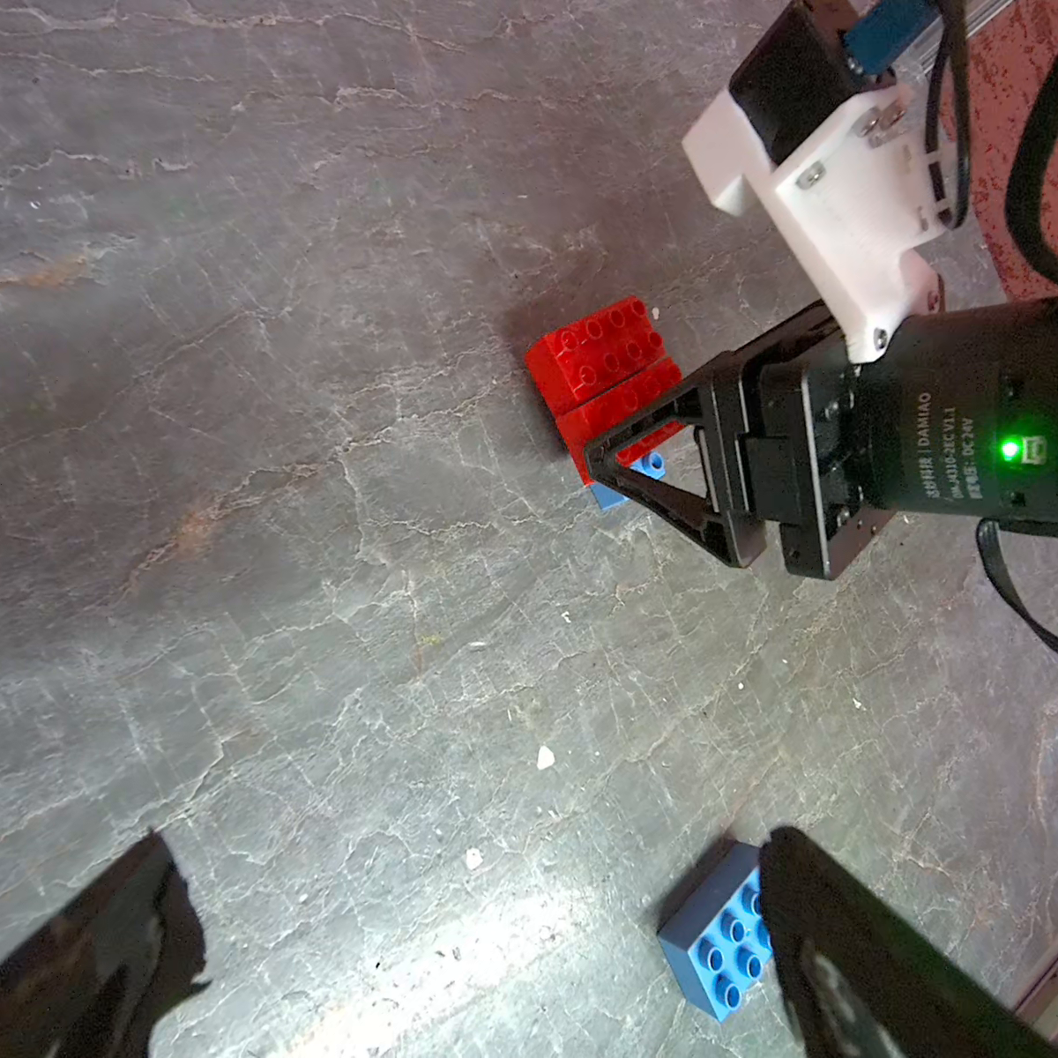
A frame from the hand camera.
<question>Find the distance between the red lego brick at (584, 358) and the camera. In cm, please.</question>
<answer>27.1 cm</answer>
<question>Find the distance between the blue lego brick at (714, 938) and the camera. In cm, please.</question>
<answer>25.5 cm</answer>
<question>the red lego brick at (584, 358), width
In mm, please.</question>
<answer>32 mm</answer>
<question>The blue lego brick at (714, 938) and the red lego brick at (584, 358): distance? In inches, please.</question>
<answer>9.6 in</answer>
